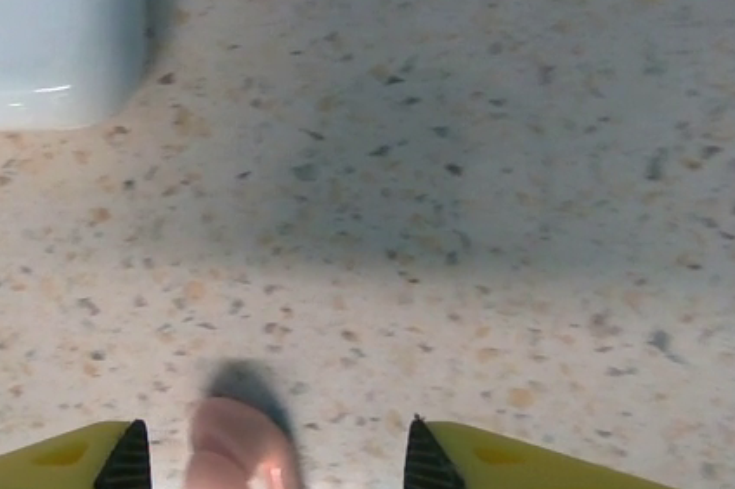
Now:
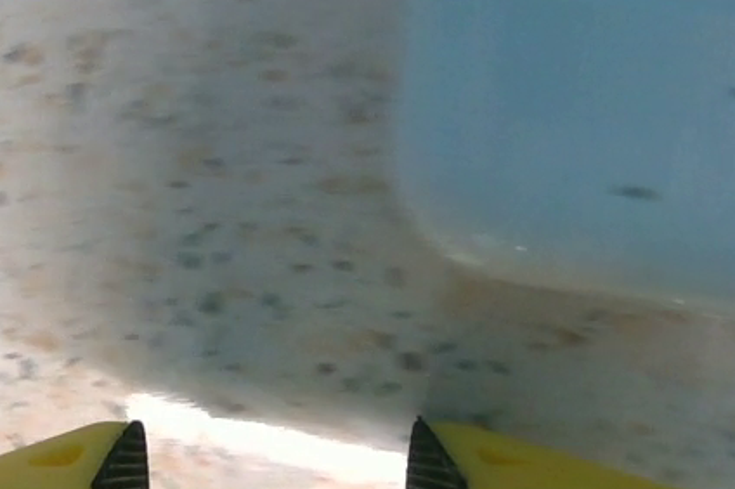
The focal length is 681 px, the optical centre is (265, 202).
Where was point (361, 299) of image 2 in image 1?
out of view
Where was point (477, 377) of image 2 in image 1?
out of view
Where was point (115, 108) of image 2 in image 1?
out of view
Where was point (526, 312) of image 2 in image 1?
out of view
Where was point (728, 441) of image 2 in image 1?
[89, 226]
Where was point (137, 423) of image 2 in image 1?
on the gripper
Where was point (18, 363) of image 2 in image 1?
out of view
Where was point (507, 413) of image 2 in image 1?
out of view
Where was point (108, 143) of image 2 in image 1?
out of view
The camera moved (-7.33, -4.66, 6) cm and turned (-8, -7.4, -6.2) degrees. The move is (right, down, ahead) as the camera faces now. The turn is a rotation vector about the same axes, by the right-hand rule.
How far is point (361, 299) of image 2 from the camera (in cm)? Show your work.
Same point in image 1: out of view, so can't triangulate
Estimated depth ~ 9.2 cm
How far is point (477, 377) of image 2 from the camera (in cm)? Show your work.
Same point in image 1: out of view, so can't triangulate
Estimated depth ~ 8.9 cm
